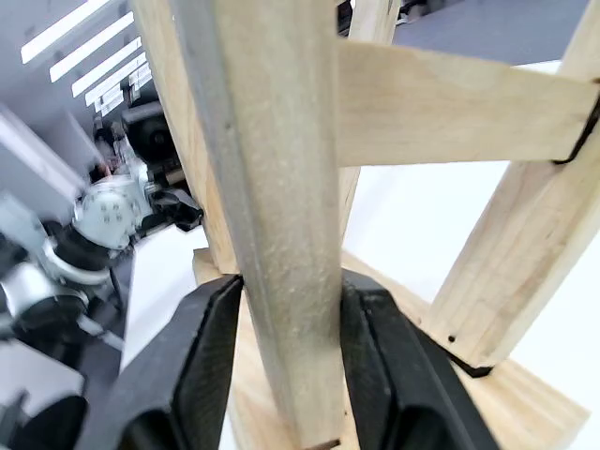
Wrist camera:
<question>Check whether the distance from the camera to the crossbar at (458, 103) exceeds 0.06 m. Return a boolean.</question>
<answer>True</answer>
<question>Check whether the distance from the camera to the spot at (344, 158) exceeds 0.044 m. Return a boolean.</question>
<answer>True</answer>
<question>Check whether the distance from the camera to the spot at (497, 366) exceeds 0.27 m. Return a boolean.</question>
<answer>False</answer>
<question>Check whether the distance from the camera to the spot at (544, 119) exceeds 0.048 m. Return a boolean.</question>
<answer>True</answer>
